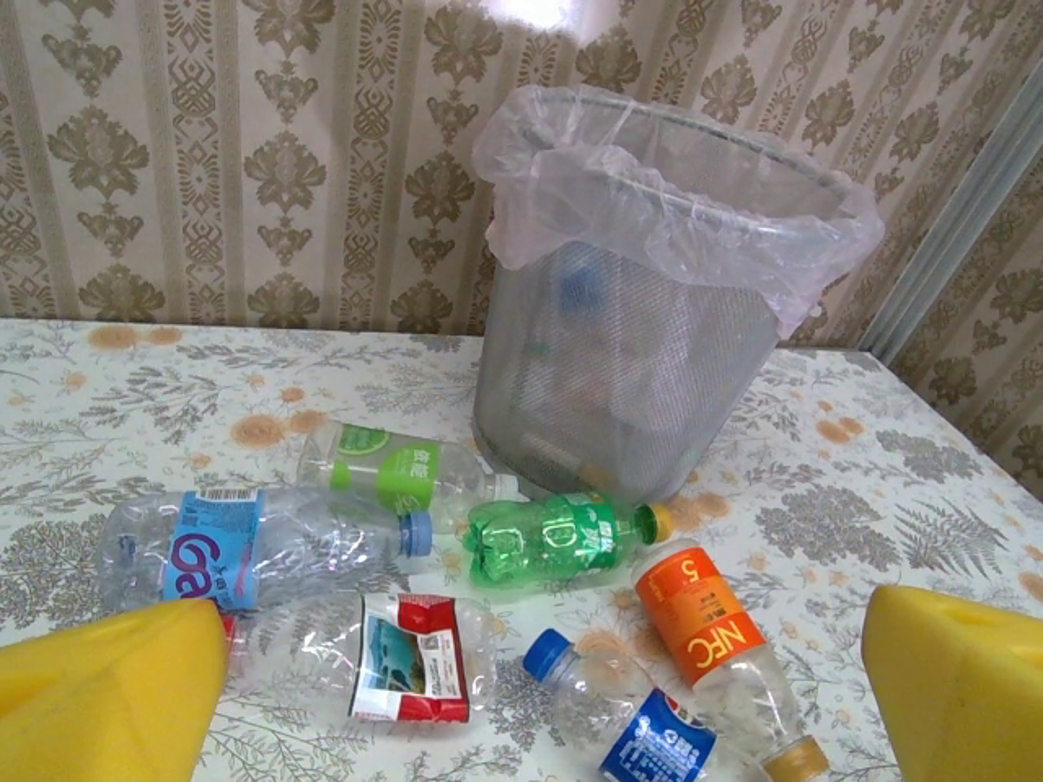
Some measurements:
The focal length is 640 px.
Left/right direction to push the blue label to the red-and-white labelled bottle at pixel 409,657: right.
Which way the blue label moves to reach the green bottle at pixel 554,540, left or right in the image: right.
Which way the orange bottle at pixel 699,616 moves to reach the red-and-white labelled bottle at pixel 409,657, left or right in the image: left.
